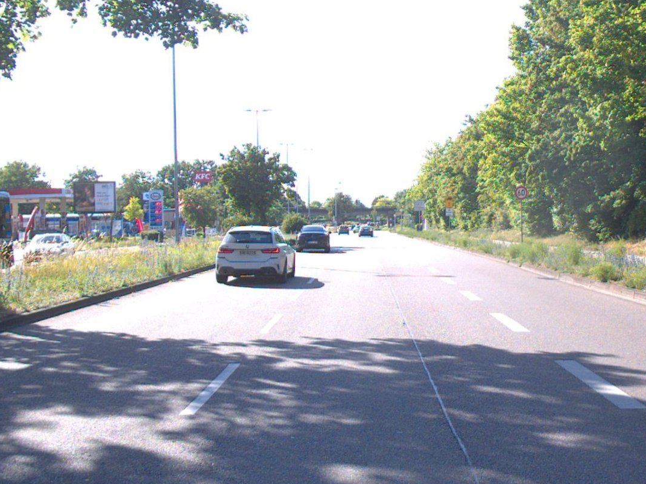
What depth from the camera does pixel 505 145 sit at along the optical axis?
54262 mm

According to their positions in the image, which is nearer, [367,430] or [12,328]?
[367,430]

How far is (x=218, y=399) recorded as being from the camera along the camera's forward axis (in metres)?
8.82

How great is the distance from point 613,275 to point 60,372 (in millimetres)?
15915

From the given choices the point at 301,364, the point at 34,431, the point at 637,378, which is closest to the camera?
the point at 34,431

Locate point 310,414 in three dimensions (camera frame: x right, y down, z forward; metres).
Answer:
(-0.10, 1.34, 8.03)

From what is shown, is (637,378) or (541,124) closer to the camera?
(637,378)

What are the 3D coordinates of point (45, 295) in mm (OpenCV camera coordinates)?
(-4946, 905, 18176)

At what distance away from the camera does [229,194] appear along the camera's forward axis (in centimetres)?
6852

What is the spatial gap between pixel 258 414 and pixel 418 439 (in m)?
1.66

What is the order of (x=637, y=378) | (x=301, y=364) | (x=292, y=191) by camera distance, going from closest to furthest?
(x=637, y=378), (x=301, y=364), (x=292, y=191)

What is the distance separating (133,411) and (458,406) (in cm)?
268

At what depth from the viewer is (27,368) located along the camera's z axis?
1094 centimetres

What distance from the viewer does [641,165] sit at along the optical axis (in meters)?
40.6

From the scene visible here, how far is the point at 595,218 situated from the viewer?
144 feet

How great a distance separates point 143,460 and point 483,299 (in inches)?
537

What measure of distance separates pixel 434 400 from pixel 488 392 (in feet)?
2.12

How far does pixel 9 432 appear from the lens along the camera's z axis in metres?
7.64

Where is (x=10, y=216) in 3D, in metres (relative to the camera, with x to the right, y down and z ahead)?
(-10.29, -0.81, 33.63)

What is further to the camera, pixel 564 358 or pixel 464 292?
pixel 464 292

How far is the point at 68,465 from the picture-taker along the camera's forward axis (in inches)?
256

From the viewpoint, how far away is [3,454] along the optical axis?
6.82 metres

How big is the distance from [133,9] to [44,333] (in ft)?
28.4
